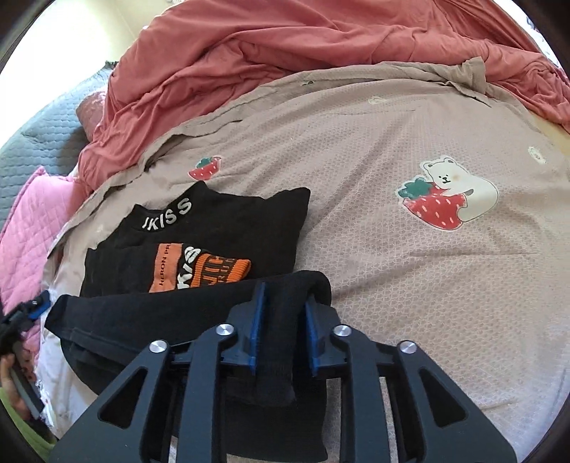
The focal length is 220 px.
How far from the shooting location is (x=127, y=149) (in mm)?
392

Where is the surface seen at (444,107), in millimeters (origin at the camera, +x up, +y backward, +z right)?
(192, -219, 243)

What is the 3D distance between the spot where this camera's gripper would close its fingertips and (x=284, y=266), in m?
0.036

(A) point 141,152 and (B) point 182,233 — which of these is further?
(A) point 141,152

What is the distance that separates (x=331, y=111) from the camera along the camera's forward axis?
0.280 m

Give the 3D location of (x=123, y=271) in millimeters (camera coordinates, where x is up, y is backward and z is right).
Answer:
(-48, -222, -205)

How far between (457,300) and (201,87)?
0.540 meters

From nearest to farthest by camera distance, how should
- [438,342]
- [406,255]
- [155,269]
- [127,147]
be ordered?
[438,342] < [406,255] < [155,269] < [127,147]

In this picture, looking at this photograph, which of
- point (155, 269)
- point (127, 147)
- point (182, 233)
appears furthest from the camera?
point (127, 147)

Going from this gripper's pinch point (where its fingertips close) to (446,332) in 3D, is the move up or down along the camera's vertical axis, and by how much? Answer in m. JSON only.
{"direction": "down", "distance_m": 0.027}

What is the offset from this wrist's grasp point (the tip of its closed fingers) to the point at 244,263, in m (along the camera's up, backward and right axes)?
(0.014, -0.036, -0.031)

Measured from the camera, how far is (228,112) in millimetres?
358

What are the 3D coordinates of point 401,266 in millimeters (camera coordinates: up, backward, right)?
(-23, -138, 84)

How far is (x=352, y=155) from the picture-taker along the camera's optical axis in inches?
8.65

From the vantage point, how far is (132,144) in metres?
0.391

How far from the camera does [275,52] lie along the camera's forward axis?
325mm

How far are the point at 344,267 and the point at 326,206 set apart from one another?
63 millimetres

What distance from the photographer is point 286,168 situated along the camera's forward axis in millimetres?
239

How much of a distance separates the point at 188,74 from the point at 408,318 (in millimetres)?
526

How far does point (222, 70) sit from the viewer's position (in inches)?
13.62

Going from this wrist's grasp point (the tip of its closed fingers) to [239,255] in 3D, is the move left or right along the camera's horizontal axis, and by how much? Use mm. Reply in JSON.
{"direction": "left", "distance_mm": 38}

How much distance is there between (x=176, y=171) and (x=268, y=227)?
0.242m

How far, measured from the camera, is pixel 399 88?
0.866ft

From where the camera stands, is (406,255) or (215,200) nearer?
(406,255)

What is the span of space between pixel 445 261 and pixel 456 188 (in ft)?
0.230

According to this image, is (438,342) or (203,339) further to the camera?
(438,342)

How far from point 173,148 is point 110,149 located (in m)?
0.217
